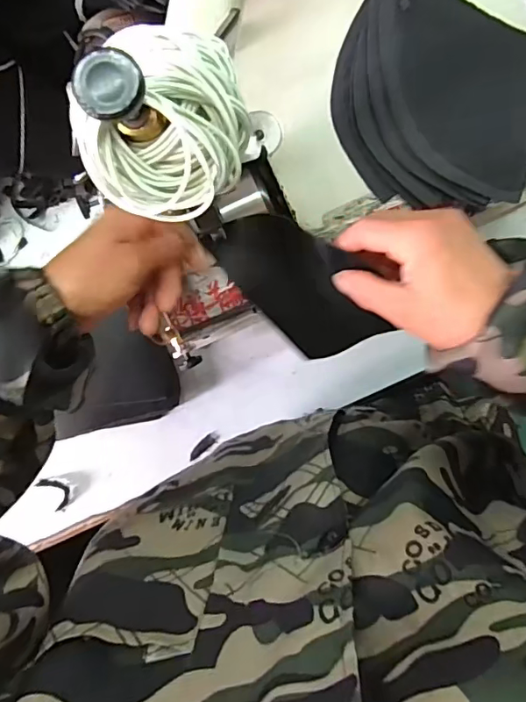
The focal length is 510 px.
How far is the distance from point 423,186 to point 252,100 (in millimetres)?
143

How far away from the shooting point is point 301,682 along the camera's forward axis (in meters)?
0.233

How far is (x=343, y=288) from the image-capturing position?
1.092 ft

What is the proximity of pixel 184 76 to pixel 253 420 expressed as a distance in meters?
0.417

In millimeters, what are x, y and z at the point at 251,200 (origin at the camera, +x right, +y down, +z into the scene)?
(-9, -115, 375)

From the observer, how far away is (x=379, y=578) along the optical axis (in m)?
0.282

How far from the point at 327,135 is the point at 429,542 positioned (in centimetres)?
27.6

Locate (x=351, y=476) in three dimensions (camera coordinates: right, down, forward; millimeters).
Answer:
(64, 86, 380)

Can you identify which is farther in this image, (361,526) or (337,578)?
(361,526)

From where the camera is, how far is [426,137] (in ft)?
1.129

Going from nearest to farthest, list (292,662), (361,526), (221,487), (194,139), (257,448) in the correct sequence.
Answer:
(194,139)
(292,662)
(361,526)
(221,487)
(257,448)

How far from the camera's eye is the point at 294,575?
0.985 ft

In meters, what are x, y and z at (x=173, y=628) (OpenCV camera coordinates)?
(-0.046, 0.138, 0.284)

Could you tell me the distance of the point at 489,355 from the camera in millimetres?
265

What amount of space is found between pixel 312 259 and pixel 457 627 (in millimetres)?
221

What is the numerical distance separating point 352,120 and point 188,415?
0.341m

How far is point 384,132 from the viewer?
1.154 ft

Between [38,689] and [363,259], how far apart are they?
284 millimetres

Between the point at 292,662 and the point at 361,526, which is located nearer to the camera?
the point at 292,662

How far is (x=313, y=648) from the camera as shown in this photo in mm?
245

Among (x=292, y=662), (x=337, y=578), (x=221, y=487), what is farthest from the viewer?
(x=221, y=487)

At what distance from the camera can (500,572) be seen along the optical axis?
261 millimetres
